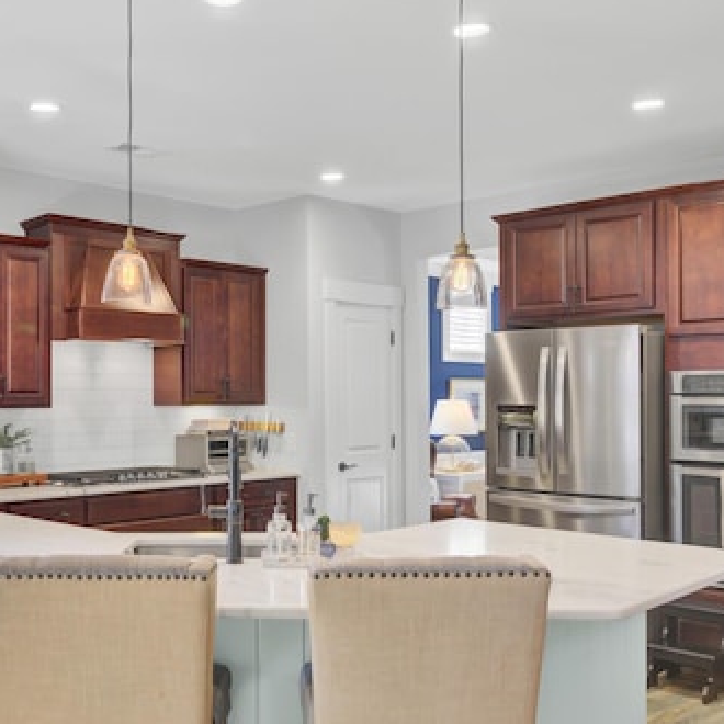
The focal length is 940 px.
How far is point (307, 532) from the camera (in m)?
2.695
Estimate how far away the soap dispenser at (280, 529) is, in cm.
268.6
